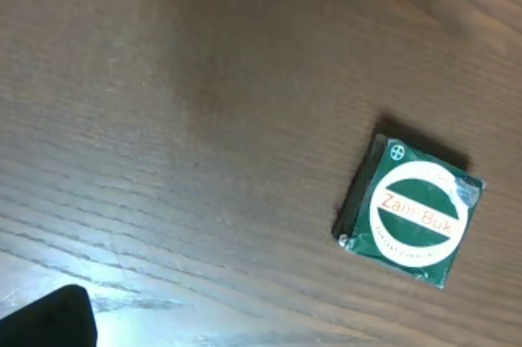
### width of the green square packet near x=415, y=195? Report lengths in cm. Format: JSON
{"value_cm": 6.5}

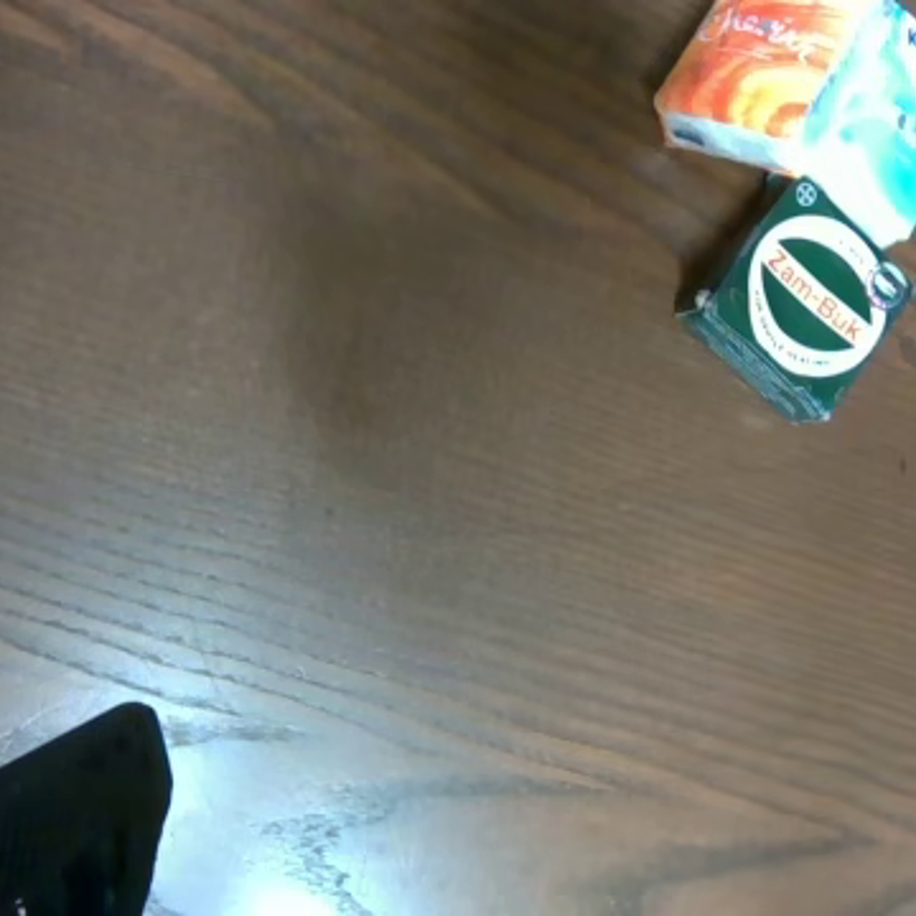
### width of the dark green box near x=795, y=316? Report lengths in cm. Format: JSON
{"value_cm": 6.1}

